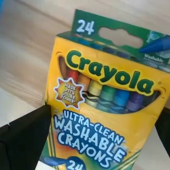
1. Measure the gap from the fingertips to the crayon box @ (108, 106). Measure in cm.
About 2.0 cm
